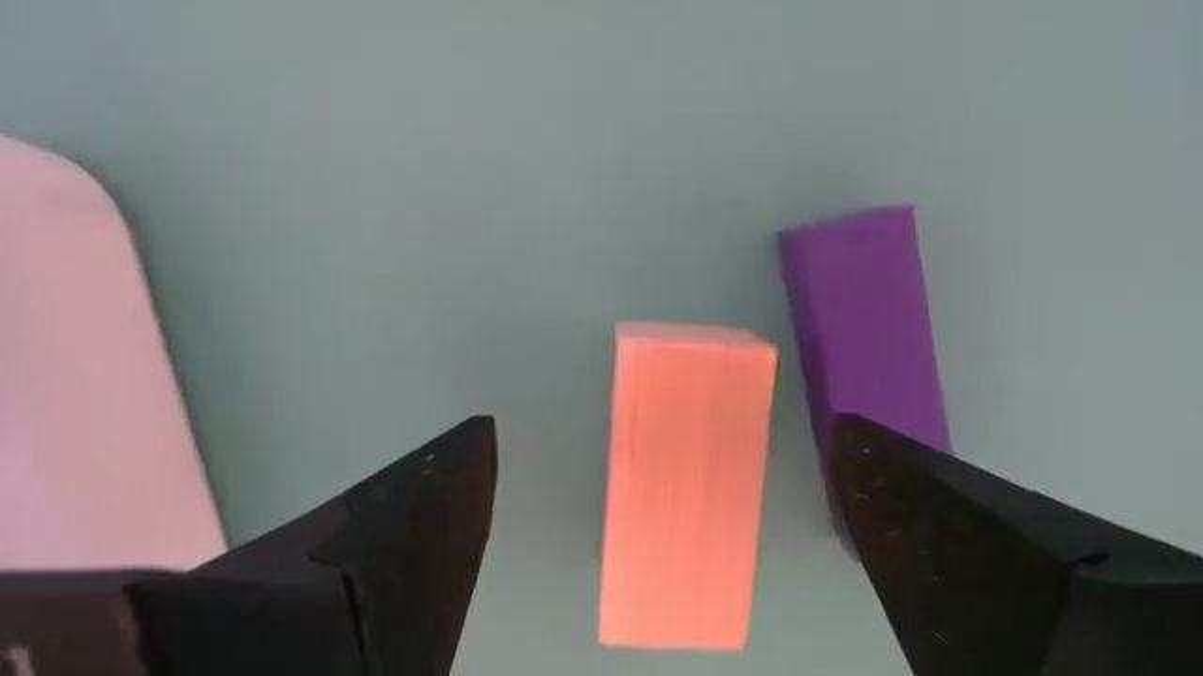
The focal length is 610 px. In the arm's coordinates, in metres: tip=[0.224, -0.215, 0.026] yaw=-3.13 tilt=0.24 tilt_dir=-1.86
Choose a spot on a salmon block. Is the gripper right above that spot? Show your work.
Salmon block: at (687, 483)
Where the gripper would land: (662, 450)
Gap right in the picture ≈ 0.004 m
Gap up in the picture ≈ -0.005 m
Picture right, in the arm's axes = (cos(yaw), sin(yaw)) = (cos(-3.13), sin(-3.13)) = (-1.000, -0.012)
Picture up, in the arm's axes = (-sin(yaw), cos(yaw)) = (0.012, -1.000)
Move = gap right · picture right + gap up · picture up = 0.004 · (-1.000, -0.012) + (-0.005) · (0.012, -1.000) = (-0.004, 0.005) m
Goal = tip + move = (0.224, -0.215) + (-0.004, 0.005) = (0.220, -0.210) m
Length of the move = √((-0.004)² + 0.005²) = 0.006 m
Lined up (within 0.02 m)? 0.006 < 0.02, so yes
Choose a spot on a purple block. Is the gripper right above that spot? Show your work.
Purple block: at (871, 357)
Where the gripper would land: (662, 450)
Gap right in the picture ≈ 0.042 m
Gap up in the picture ≈ 0.016 m
Picture right, in the arm's axes = (cos(yaw), sin(yaw)) = (cos(-3.13), sin(-3.13)) = (-1.000, -0.012)
Picture up, in the arm's axes = (-sin(yaw), cos(yaw)) = (0.012, -1.000)
Move = gap right · picture right + gap up · picture up = 0.042 · (-1.000, -0.012) + 0.016 · (0.012, -1.000) = (-0.042, -0.017) m
Goal = tip + move = (0.224, -0.215) + (-0.042, -0.017) = (0.182, -0.232) m
Length of the move = √((-0.042)² + (-0.017)²) = 0.045 m
Lined up (within 0.02 m)? 0.045 ≥ 0.02, so no
